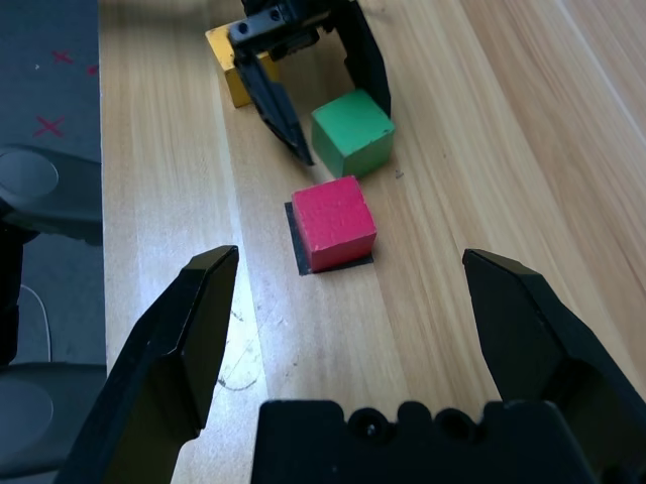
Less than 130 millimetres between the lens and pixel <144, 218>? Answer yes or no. No.
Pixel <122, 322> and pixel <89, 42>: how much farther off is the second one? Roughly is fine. 1055 millimetres.
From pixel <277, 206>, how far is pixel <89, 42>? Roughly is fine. 1406 millimetres.
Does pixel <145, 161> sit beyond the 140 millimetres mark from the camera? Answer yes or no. Yes.
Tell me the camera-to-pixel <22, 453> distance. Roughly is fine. 348 millimetres.
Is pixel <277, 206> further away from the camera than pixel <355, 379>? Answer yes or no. Yes.
